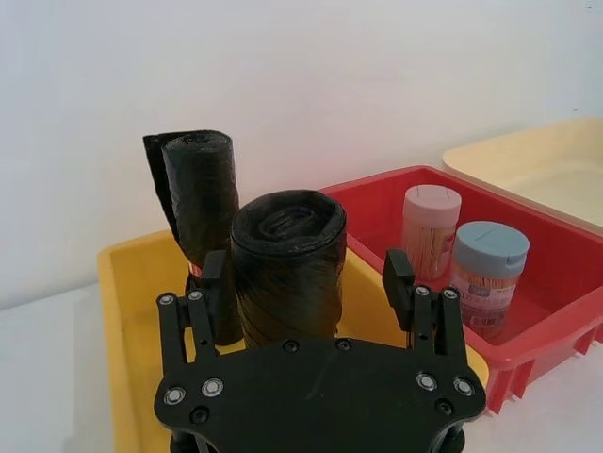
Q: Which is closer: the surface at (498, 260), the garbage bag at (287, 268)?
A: the garbage bag at (287, 268)
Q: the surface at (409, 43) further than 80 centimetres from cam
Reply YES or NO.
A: NO
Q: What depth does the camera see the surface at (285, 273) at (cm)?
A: 14.5 centimetres
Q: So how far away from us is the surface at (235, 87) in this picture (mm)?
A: 358 millimetres
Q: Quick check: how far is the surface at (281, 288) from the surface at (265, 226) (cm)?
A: 2.6 centimetres
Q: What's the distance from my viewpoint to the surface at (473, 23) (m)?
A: 0.493 metres
